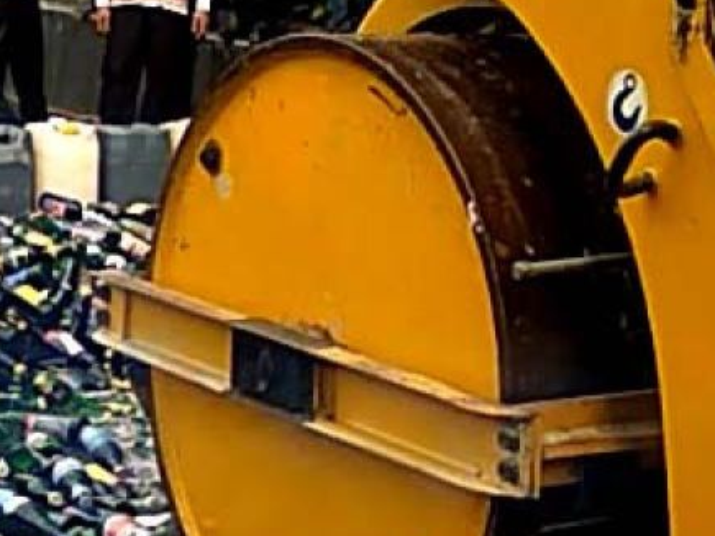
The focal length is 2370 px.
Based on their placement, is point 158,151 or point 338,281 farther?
point 158,151

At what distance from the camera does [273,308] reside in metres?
4.25

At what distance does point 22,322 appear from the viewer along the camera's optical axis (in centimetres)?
737

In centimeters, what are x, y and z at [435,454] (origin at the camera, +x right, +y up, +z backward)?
(12, -29, -374)

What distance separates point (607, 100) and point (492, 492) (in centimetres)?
61

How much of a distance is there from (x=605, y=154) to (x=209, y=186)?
3.79 ft

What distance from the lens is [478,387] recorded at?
3698mm

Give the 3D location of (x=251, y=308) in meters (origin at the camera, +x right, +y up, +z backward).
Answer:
(-0.19, -0.07, -4.31)

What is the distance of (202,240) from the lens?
14.6ft

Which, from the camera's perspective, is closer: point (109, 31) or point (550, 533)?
point (550, 533)

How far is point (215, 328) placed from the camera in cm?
436

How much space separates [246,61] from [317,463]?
29.0 inches

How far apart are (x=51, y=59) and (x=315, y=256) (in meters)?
8.89

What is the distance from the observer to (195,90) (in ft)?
35.6

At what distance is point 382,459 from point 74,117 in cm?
862

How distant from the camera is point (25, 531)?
17.6 ft

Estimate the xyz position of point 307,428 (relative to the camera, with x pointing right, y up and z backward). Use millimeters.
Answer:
(-85, -273, -4043)

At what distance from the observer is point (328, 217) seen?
4064mm

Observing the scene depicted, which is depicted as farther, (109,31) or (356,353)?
(109,31)

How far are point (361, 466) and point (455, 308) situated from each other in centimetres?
43

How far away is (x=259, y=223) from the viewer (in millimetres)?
4271
